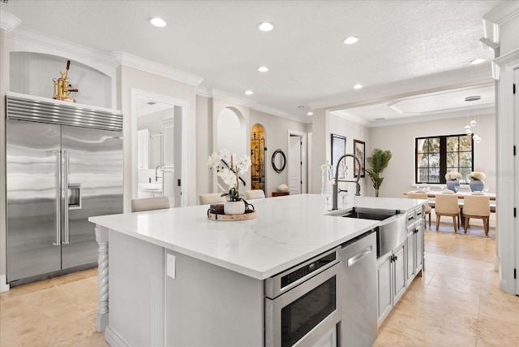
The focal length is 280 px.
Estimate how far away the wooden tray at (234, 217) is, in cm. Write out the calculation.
Endpoints: (207, 216), (256, 215)
Physical size ~ 35.3 cm
Size in pixels = sqrt((256 - 207)**2 + (216 - 215)**2) = 49 px
Depth = focal length * physical size / size in pixels = 280 * 35.3 / 49 = 201.7 cm
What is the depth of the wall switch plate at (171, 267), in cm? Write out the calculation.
Endpoints: (170, 253), (170, 278)
Physical size ~ 12.6 cm
Size in pixels = 278 - 253 = 25 px
Depth = focal length * physical size / size in pixels = 280 * 12.6 / 25 = 141.1 cm
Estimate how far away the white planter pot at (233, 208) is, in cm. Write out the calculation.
Endpoints: (223, 208), (245, 207)
Physical size ~ 15.9 cm
Size in pixels = sqrt((245 - 223)**2 + (208 - 207)**2) = 22 px
Depth = focal length * physical size / size in pixels = 280 * 15.9 / 22 = 202.4 cm
